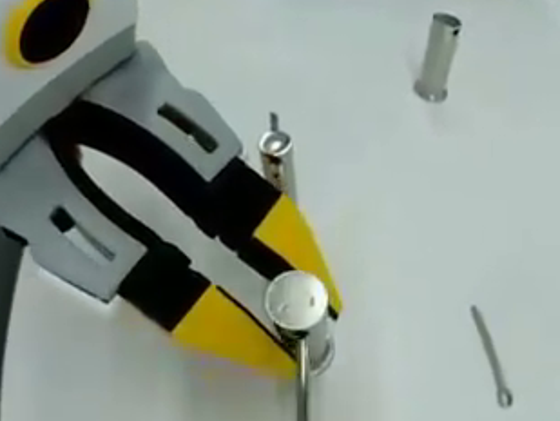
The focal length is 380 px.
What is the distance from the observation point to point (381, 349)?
162 mm

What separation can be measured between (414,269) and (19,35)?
18.7 cm

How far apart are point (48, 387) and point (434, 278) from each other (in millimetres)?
212

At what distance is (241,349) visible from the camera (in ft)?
0.382

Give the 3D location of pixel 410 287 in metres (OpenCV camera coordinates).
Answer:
(0.064, 0.036, 0.178)

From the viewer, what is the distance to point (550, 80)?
0.916ft

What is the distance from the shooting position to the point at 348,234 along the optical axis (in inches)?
7.79

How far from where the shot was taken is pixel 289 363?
122 millimetres

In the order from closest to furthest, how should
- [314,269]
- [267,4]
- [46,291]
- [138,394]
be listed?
1. [314,269]
2. [138,394]
3. [46,291]
4. [267,4]

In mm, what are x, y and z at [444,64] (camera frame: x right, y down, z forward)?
(108, -104, 232)

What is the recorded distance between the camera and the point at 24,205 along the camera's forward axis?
10.2cm

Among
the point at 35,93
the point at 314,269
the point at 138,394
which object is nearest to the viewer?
the point at 35,93

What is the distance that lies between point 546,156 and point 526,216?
6.5 centimetres

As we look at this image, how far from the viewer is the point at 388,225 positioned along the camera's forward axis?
199 mm

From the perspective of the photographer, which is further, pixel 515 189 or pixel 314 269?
pixel 515 189

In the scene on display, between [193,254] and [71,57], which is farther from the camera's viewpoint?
[193,254]

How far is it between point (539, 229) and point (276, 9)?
1.013 ft

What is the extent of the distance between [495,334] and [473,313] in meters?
0.016

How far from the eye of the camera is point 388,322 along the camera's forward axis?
169 mm

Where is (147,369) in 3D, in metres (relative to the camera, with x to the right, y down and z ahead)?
(-0.065, 0.074, 0.165)

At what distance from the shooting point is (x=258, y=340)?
11.9 centimetres

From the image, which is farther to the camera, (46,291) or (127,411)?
(46,291)

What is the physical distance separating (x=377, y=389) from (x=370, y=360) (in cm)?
1.4
